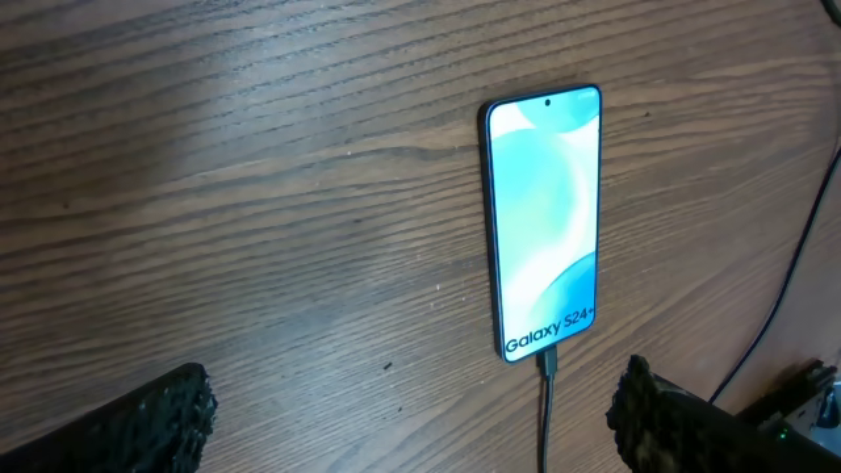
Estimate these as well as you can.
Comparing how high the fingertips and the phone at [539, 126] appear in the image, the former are lower.
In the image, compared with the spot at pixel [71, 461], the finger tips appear higher.
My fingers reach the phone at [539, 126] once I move 6.1cm to the right, 2.7cm up and 15.0cm forward.
